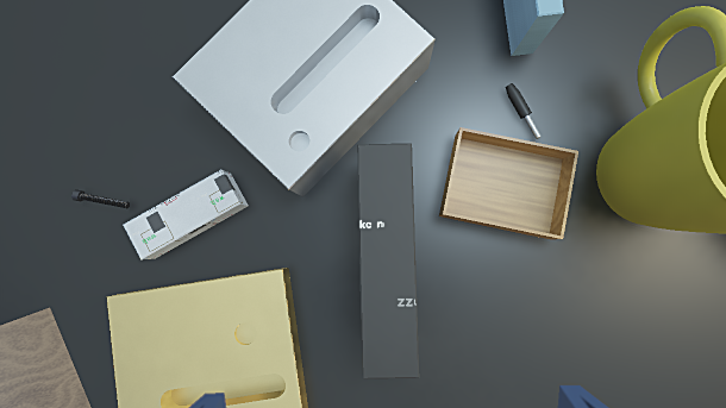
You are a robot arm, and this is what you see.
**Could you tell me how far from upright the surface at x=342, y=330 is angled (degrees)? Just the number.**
90

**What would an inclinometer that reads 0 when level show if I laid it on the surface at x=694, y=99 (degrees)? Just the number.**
90

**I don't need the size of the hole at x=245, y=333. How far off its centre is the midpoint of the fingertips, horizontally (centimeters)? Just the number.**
10

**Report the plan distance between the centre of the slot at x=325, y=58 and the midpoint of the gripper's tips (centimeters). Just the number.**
16

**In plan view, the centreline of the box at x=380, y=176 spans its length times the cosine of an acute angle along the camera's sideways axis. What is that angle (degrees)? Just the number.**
89

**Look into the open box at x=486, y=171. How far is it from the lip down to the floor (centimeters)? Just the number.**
2

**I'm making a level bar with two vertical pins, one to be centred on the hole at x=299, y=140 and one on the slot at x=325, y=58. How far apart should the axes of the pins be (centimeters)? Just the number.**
5

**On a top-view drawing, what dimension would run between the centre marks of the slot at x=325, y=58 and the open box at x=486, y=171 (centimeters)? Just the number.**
14

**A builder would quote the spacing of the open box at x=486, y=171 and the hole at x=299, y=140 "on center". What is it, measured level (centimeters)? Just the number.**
14

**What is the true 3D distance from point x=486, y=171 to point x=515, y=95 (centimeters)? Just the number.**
6

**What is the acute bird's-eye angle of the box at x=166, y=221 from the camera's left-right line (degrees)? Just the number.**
30

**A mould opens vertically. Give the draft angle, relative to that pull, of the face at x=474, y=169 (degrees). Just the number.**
90

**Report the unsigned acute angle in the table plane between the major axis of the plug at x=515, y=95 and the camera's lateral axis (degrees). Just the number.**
62

